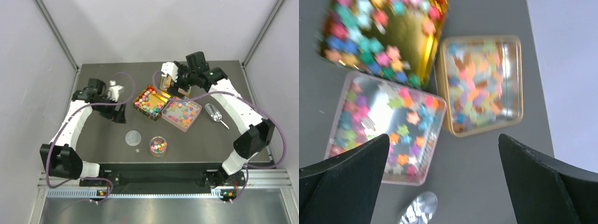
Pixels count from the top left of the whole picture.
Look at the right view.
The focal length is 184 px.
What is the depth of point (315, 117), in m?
0.307
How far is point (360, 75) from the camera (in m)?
0.315
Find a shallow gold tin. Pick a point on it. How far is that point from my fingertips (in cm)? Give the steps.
Where the fingertips would meet: at (443, 138), depth: about 14.9 cm
Shallow gold tin: at (519, 79), depth: about 45.3 cm
Forward = object depth - fingertip depth = 45.3 - 14.9 = 30.4 cm
Right of the fingertips: about 18.1 cm
Down from the fingertips: about -10.5 cm
Total distance = sqrt(forward^2 + right^2 + down^2) = sqrt(30.4^2 + 18.1^2 + (-10.5)^2) = 36.9 cm
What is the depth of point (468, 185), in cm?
45.4
